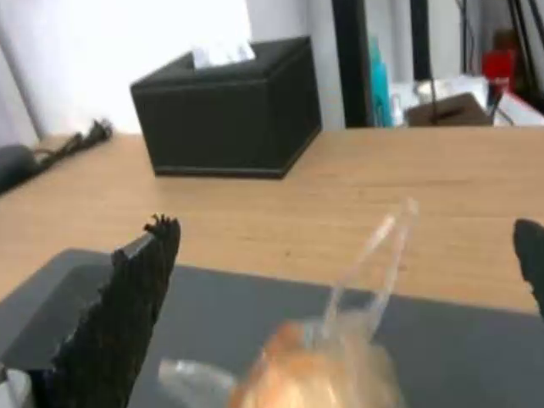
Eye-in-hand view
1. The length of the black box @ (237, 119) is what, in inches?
My estimate is 9 inches.
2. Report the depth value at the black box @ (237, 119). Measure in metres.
That's 0.47 metres.
